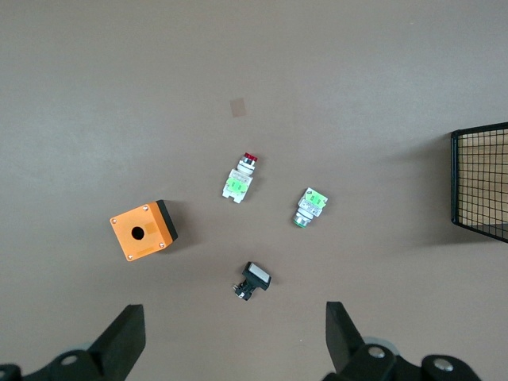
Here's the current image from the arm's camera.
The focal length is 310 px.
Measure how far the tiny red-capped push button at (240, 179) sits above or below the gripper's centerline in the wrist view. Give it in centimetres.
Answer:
up by 5.5 cm
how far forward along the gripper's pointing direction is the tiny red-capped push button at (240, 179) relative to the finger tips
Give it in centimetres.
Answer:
34.8 cm
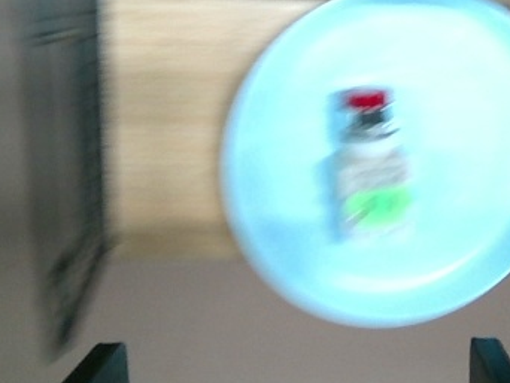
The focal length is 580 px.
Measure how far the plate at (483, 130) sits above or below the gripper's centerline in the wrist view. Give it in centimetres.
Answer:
up by 5.0 cm
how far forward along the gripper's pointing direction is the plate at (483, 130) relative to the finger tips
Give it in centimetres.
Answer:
17.3 cm
